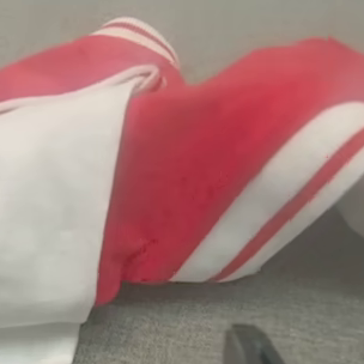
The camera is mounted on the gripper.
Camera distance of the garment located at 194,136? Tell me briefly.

It's roughly 14.9cm from the lens.

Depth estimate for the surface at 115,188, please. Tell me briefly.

15.0cm or so.

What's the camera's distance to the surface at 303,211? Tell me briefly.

Estimated at 14.6cm.

